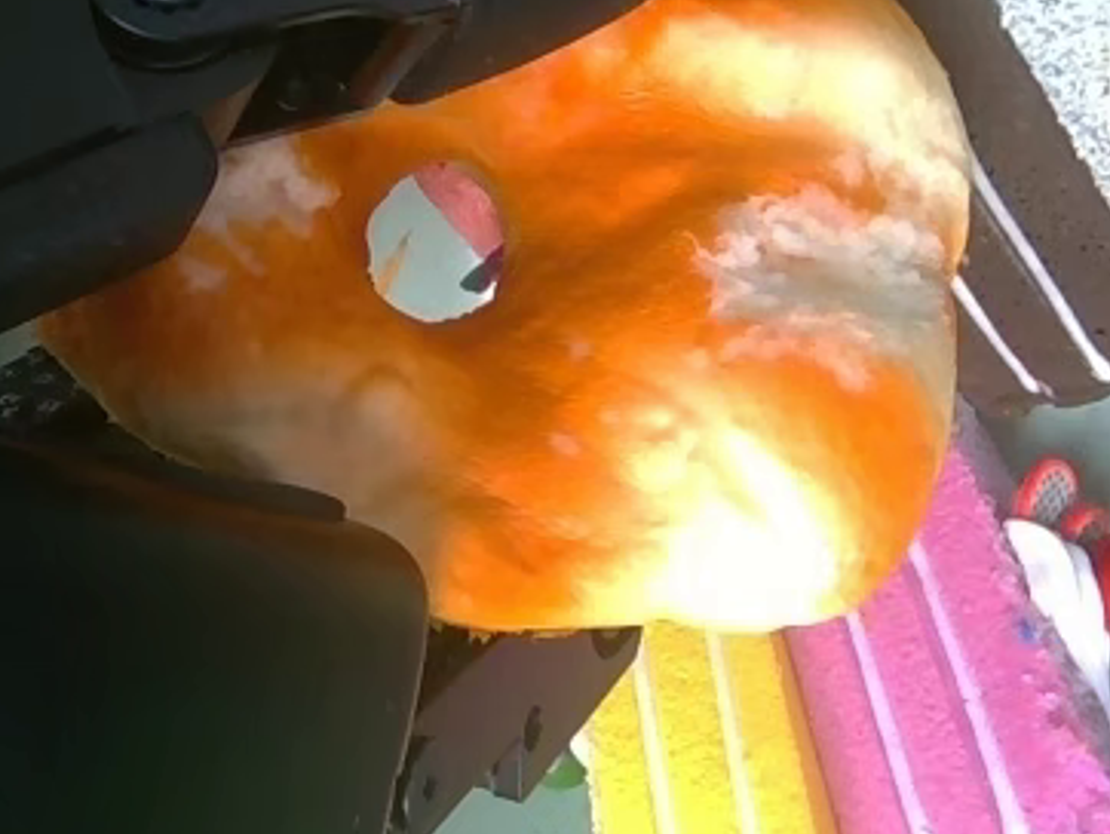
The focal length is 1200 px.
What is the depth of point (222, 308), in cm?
9.6
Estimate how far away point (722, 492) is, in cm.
10.3
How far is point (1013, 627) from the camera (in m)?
0.157
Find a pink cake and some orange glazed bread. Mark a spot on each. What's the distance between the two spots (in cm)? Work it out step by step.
Pink cake: pixel (985, 777), depth: about 15.7 cm
Orange glazed bread: pixel (685, 424), depth: about 10.2 cm
Difference across the image: about 7.4 cm
Depth difference = 15.7 - 10.2 = 5.5 cm
Distance = sqrt(difference across the image^2 + depth difference^2) = sqrt(7.4^2 + 5.5^2) = 9.2 cm
